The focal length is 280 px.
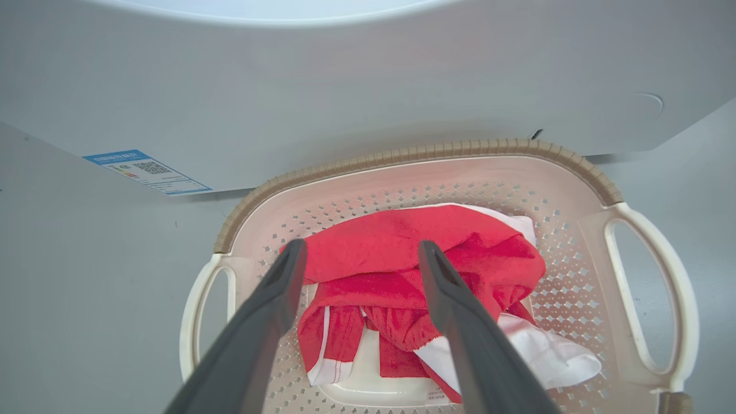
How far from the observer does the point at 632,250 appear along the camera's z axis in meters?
0.33

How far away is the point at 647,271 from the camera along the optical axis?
33.1 cm

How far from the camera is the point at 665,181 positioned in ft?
1.16

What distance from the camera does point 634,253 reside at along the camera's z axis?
33.3 centimetres

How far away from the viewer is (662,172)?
1.166ft

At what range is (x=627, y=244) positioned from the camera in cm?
33.2
